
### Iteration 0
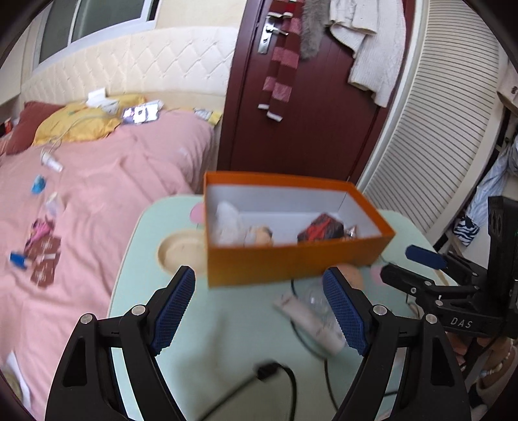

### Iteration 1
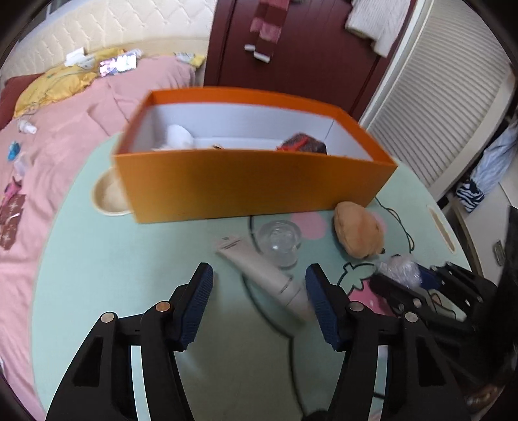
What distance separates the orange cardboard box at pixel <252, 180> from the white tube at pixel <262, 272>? 60 mm.
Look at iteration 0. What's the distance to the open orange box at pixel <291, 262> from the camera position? 189 mm.
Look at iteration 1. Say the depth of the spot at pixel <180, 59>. 529 mm.
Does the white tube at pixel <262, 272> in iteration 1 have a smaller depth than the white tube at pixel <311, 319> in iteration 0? Yes.
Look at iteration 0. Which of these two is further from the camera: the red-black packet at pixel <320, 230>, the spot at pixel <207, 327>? The red-black packet at pixel <320, 230>.
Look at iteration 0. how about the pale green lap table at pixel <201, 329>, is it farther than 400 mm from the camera No.
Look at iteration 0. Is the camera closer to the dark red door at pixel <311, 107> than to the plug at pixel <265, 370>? No.
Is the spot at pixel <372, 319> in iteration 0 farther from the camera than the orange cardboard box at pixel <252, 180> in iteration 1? No.
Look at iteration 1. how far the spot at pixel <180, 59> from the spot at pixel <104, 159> 637 mm.
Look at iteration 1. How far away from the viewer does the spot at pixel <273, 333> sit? 113 mm.
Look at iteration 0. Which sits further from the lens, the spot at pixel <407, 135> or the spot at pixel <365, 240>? The spot at pixel <407, 135>.
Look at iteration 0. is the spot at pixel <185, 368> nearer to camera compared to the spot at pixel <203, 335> Yes.
